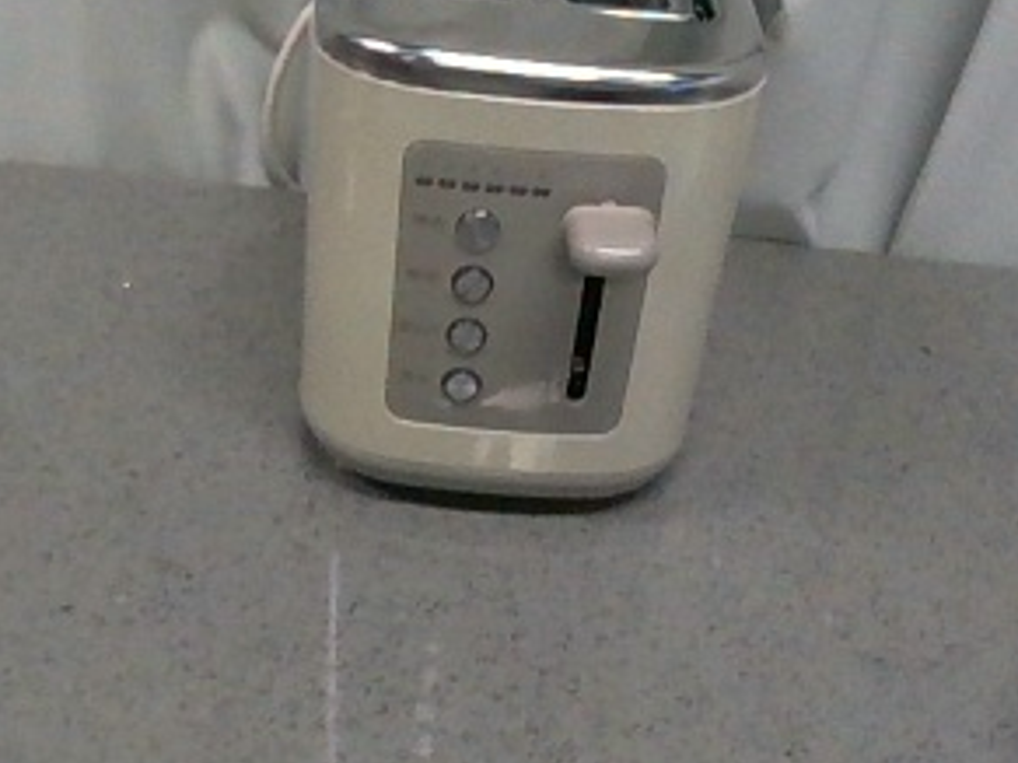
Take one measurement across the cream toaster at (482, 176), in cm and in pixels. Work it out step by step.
Actual span ≈ 14.2 cm
Endpoints: (306, 165), (735, 193)
Span in the image = √((735 − 306)² + (193 − 165)²) = 430 px
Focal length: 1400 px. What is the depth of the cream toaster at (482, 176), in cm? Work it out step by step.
Distance from the camera = focal length × actual span ÷ span in the image = 1400 × 14.2 ÷ 430 = 46.2 cm
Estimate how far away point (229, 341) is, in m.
0.62
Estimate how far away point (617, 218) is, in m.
0.44
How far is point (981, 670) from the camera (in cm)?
47.6
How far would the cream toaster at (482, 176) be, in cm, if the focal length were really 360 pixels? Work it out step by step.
Distance from the camera = focal length × actual span ÷ span in the image = 360 × 14.2 ÷ 430 = 11.9 cm
